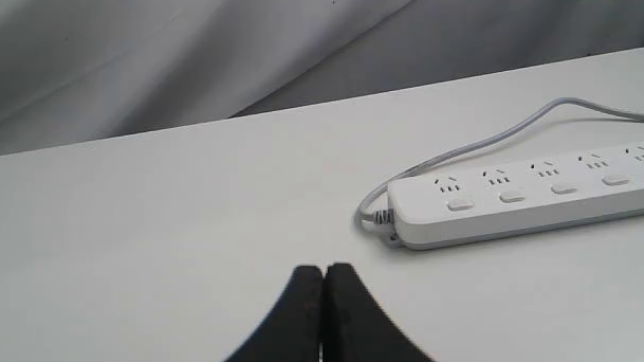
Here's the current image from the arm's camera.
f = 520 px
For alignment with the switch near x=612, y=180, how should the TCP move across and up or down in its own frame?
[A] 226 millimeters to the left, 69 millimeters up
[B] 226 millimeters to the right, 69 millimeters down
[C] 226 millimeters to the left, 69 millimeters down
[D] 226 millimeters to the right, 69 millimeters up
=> [B]
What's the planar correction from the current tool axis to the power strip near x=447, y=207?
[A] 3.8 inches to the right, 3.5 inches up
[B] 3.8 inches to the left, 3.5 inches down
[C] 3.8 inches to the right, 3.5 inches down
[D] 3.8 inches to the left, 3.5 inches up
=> [C]
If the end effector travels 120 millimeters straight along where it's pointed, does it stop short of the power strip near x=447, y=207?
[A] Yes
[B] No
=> [A]
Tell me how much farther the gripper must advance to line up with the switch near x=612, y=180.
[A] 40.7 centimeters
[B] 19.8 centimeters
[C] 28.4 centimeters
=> [C]
